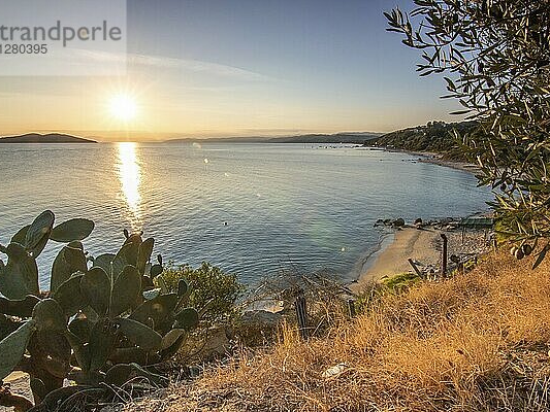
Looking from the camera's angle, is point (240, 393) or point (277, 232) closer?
point (240, 393)

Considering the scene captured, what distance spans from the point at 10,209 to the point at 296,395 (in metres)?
37.7

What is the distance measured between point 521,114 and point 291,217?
3132 centimetres

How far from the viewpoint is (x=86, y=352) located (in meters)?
3.83

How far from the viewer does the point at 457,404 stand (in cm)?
262

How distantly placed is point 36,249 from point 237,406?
108 inches

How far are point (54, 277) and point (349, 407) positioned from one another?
2.92 m

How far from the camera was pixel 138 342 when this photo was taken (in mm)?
3900

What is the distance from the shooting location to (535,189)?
9.83 feet

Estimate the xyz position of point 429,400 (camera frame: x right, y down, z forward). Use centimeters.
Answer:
(94, 118, 272)

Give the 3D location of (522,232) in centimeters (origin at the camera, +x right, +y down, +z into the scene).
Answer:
(186, 20, 335)

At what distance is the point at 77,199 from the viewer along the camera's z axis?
43.6 metres

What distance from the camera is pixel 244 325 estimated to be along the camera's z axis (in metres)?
9.68

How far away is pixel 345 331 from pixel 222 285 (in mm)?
5397

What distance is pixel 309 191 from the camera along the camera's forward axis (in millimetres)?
49956

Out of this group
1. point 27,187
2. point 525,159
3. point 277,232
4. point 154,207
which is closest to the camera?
point 525,159

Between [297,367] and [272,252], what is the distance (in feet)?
68.2

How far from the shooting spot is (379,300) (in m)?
7.74

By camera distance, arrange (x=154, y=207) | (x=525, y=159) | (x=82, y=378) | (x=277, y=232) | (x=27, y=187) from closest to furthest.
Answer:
1. (x=525, y=159)
2. (x=82, y=378)
3. (x=277, y=232)
4. (x=154, y=207)
5. (x=27, y=187)

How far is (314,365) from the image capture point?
371cm

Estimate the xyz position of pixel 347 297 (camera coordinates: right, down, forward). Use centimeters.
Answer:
(220, 278, 1366)

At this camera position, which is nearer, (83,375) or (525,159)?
(525,159)
